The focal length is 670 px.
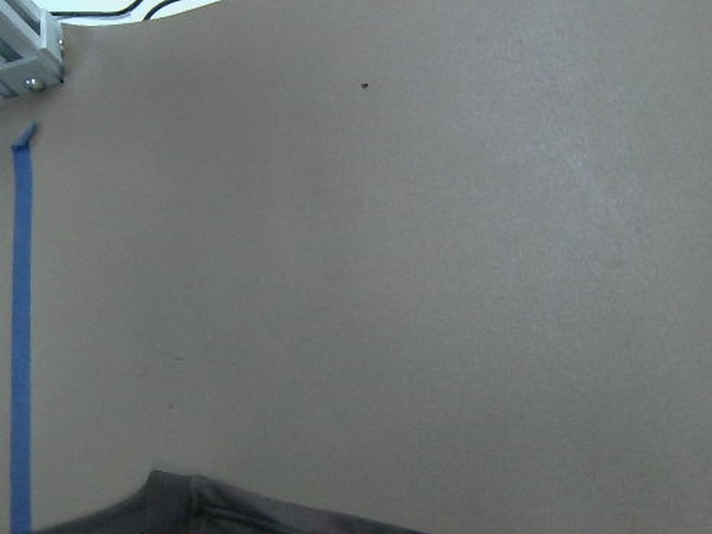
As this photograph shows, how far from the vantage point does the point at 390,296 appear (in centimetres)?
29.1

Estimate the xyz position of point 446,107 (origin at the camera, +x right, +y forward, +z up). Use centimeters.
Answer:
(4.3, 31.8, 7.5)

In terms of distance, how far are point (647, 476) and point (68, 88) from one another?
1.127ft

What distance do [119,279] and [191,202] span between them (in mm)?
50

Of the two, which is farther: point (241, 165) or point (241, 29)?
point (241, 29)

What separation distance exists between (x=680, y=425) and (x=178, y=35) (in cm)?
31.1

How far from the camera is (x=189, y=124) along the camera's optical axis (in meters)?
0.347

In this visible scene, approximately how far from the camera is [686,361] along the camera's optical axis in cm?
25.4

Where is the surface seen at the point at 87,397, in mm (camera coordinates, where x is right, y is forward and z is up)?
(-123, 305, -60)

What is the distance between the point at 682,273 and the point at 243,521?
20.4cm

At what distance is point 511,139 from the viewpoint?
304 millimetres

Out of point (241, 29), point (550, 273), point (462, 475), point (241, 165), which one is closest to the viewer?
point (462, 475)

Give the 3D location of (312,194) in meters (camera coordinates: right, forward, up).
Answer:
(-0.020, 0.317, 0.034)

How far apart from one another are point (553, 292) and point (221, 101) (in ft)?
0.630

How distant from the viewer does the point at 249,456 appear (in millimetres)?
279

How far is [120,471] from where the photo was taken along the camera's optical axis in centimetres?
28.9

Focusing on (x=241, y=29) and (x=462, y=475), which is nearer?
(x=462, y=475)

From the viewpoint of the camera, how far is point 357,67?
33.7 centimetres

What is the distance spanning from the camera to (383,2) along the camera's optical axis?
34.7 cm

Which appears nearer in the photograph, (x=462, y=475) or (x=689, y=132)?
(x=462, y=475)

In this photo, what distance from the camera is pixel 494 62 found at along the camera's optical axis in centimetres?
32.0

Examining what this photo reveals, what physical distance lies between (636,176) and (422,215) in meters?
0.093

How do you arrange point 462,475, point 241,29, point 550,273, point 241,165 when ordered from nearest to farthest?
point 462,475
point 550,273
point 241,165
point 241,29
